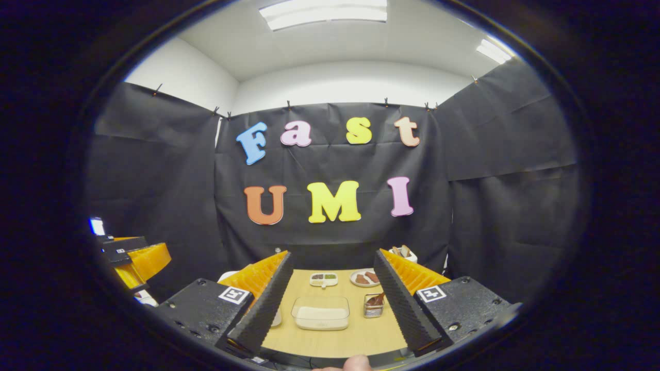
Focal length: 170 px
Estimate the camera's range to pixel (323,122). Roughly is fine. ~1.22 metres
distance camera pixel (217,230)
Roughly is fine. ~0.96 metres
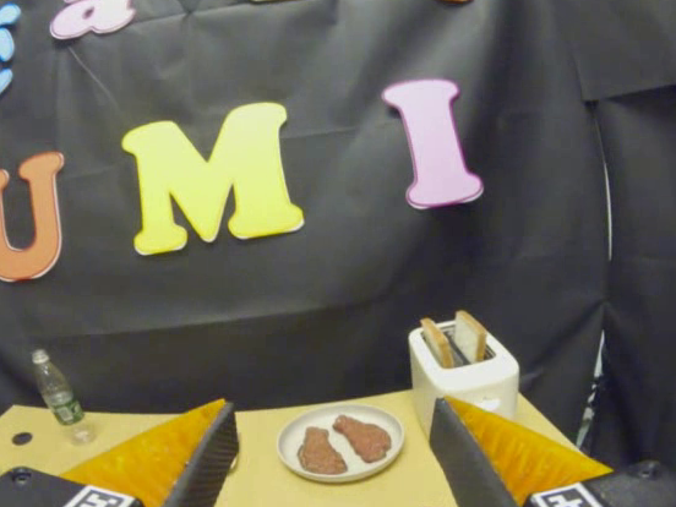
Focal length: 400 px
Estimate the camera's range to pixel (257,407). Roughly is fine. ~0.80 metres
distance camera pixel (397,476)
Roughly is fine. ~0.47 metres
